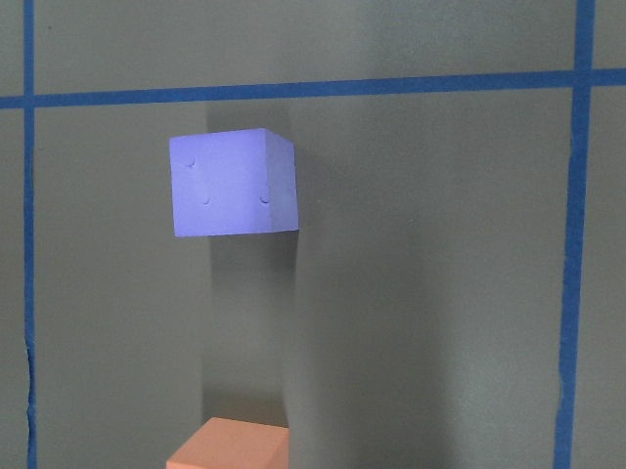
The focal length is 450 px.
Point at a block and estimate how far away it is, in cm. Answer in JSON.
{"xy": [233, 178], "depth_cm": 26.4}
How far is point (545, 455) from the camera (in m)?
0.288
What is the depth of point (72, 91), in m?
0.355
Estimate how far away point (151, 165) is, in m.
0.342
